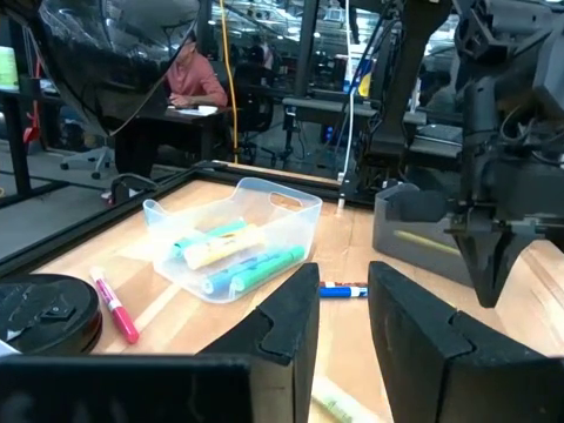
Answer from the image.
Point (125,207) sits 612 mm from the camera.
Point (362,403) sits 304 mm from the camera.
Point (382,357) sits 87 mm from the camera.
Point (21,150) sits 2710 mm from the camera.
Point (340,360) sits 349 mm from the camera.
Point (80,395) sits 36 mm from the camera.
